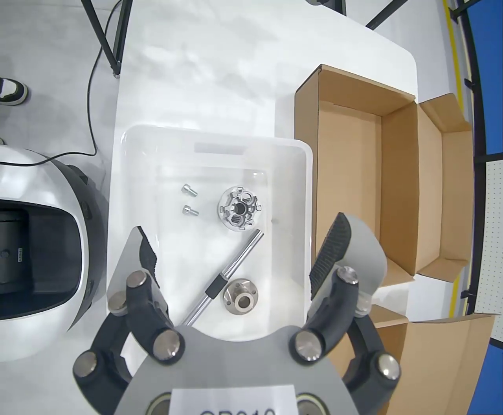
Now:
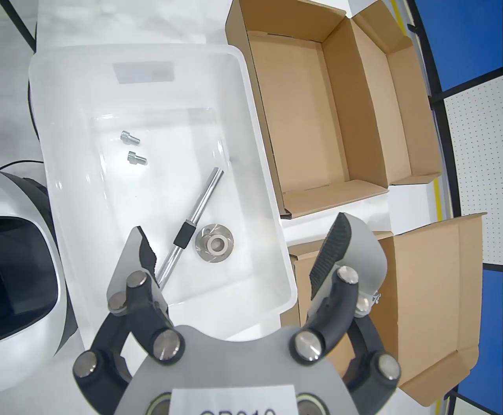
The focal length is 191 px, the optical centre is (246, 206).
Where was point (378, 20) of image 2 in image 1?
[444, 107]
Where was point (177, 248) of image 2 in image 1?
[207, 298]
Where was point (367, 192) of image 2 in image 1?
[393, 277]
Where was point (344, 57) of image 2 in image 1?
[402, 139]
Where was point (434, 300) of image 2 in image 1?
[429, 387]
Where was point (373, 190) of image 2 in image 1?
[399, 276]
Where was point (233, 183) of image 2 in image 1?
[269, 244]
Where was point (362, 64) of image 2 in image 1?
[419, 153]
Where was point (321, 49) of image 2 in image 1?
[380, 122]
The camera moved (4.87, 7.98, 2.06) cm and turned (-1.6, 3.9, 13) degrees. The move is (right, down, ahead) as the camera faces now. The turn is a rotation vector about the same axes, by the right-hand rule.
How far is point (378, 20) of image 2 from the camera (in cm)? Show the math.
Same point in image 1: (444, 107)
Lens distortion: too large to triangulate
Estimated depth ~ 31.1 cm
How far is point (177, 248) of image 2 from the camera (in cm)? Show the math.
Same point in image 1: (207, 298)
Lens distortion: small
With the camera's turn undone = (207, 298) rotated by (1.6, -3.9, -13) degrees = (215, 300)
Disparity in y = 300 - 248 = 52 px
Pixels from centre = 300 - 206 = 94 px
Depth = (focal length * move down - pixels from centre * move ahead) / disparity = (191 * 7.98 - 94 * 2.06) / 52 = (1524.18 - 193.64) / 52 = 1330.54 / 52 = 25.6 cm
